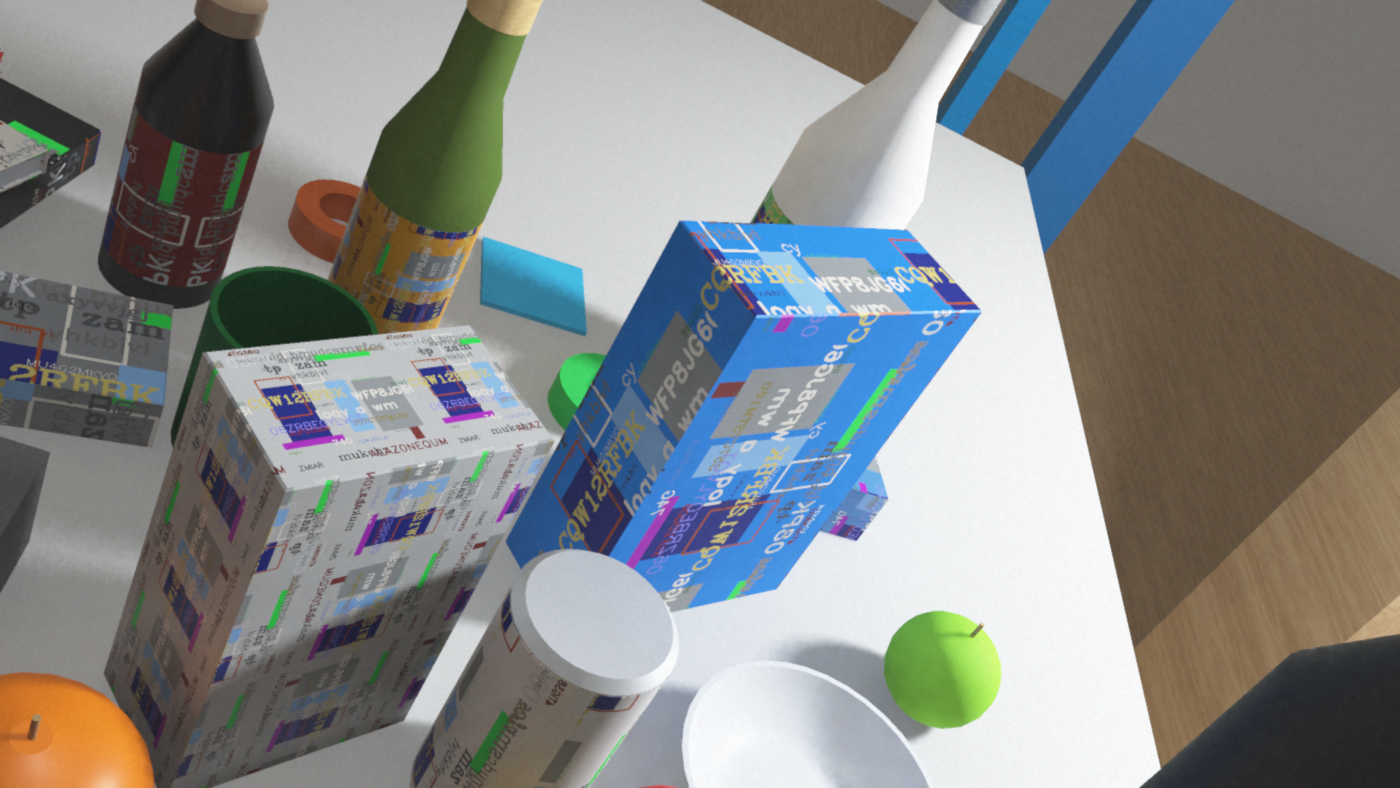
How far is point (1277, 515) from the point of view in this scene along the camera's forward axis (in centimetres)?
191.7

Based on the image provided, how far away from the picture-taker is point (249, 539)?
0.404 meters

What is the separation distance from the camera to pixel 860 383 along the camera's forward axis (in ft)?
1.952

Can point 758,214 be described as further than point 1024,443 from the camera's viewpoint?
No

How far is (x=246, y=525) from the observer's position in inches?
15.92

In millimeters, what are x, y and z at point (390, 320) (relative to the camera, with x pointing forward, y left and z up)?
(649, 153, 36)

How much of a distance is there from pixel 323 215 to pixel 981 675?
44.3 centimetres

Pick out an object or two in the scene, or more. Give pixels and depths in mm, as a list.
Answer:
- bottle [434, 175]: 601 mm
- tile [532, 286]: 823 mm

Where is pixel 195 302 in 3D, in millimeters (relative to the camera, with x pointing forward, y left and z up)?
(676, 260, 47)

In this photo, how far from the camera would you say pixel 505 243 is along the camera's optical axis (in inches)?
33.28

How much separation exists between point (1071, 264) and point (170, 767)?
11.896ft

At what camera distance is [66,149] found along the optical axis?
687 mm

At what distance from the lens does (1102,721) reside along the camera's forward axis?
0.764m

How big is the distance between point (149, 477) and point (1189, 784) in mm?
445

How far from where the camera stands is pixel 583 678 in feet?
1.477

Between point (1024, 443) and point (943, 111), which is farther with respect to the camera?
point (943, 111)

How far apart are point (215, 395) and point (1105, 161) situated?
257.0 cm

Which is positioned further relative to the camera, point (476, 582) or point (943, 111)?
point (943, 111)
